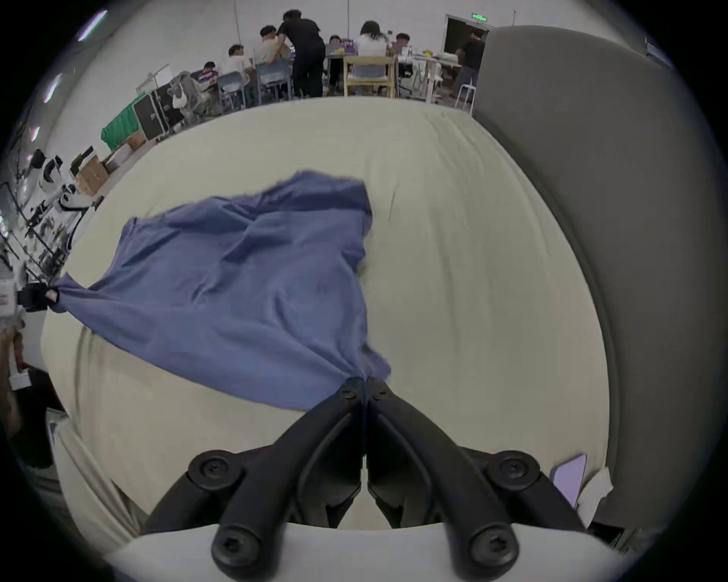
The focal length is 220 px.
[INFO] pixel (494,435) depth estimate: 172 mm
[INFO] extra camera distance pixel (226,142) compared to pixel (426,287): 242 mm
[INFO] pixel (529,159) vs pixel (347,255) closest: pixel (347,255)
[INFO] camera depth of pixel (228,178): 377 mm
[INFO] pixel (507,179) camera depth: 397 mm
